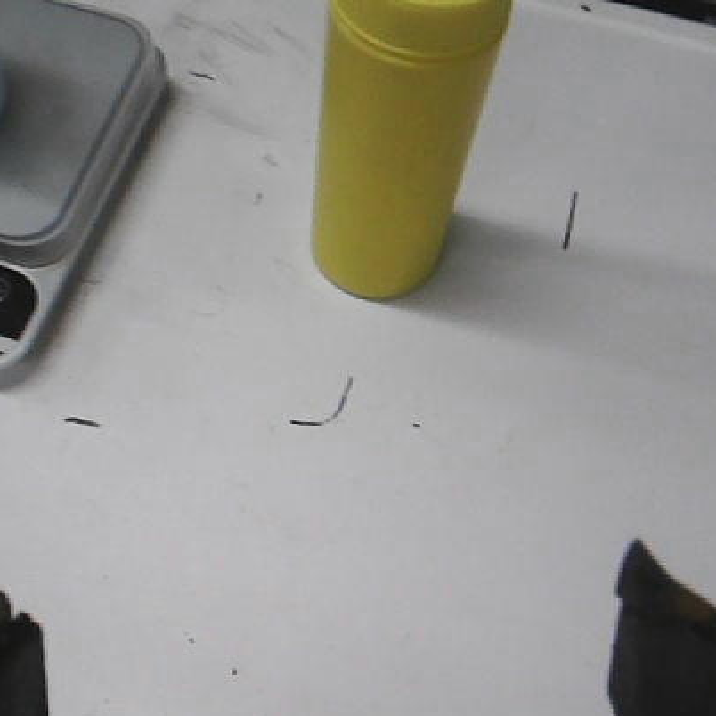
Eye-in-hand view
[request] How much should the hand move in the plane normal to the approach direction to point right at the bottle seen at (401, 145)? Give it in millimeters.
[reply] right by 31 millimeters, then up by 47 millimeters
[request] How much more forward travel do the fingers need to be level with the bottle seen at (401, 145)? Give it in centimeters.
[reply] approximately 24 centimeters
